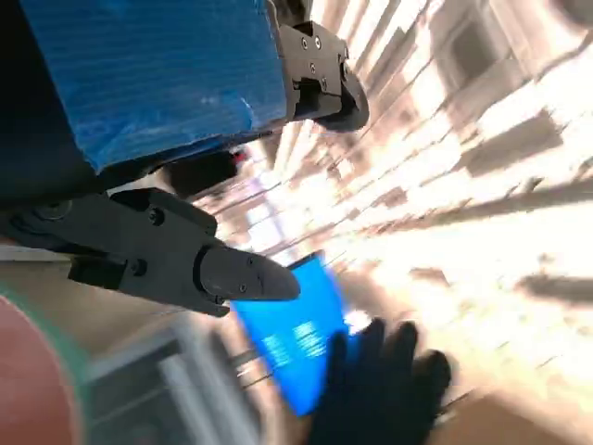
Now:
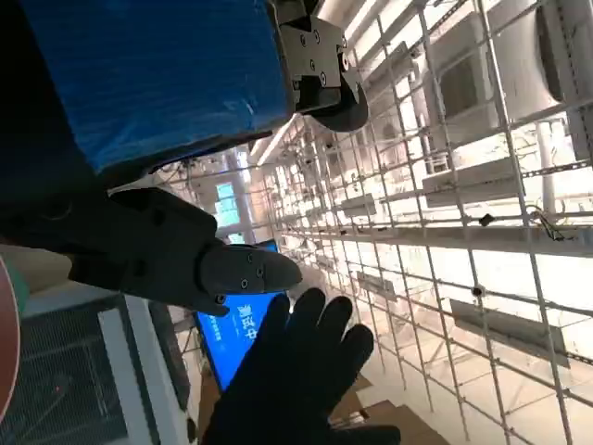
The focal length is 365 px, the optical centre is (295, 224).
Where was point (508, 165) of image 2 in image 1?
[541, 121]
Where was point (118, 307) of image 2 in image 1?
[178, 351]
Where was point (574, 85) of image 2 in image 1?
out of view
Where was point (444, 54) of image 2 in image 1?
[444, 27]
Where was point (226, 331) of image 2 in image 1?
[288, 355]
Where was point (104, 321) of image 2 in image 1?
[168, 368]
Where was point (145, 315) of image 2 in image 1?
[205, 355]
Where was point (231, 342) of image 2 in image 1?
[295, 365]
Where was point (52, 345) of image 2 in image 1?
[123, 401]
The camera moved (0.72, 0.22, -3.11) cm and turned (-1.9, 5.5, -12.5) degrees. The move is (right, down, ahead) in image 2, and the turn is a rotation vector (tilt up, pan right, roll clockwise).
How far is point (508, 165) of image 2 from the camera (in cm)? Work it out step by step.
Match in image 1: (541, 121)
Lens distortion: small
With the camera's turn undone = (541, 121) rotated by (1.9, -5.5, 12.5) degrees = (511, 164)
Parallax in x = 511 - 508 = 3 px, too small to triangulate
Estimated depth ~ 244.5 cm
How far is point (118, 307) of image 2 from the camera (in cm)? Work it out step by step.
Match in image 1: (178, 351)
Lens distortion: small
With the camera's turn undone = (178, 351) rotated by (1.9, -5.5, 12.5) degrees = (115, 310)
Parallax in x = 115 - 118 = -3 px, too small to triangulate
Estimated depth ~ 101.4 cm
